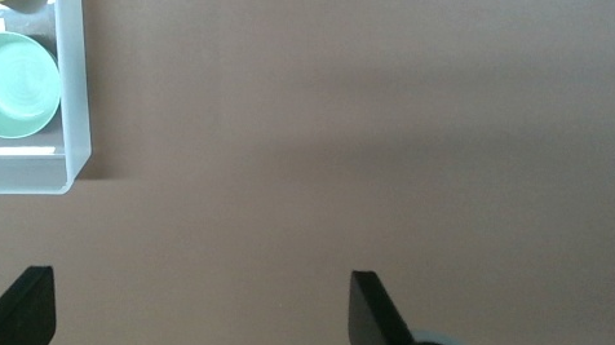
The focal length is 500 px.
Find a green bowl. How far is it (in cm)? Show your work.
Pixel: (8, 84)
Endpoints: (7, 32), (7, 137)
Size in the image = 137 - 32 = 105 px
Physical size: about 11.9 cm
Distance from the camera = focal length * physical size / size in the image = 500 * 11.9 / 105 = 56.7 cm
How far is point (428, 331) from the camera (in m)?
0.64
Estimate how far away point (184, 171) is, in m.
0.61
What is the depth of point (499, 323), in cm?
63.9
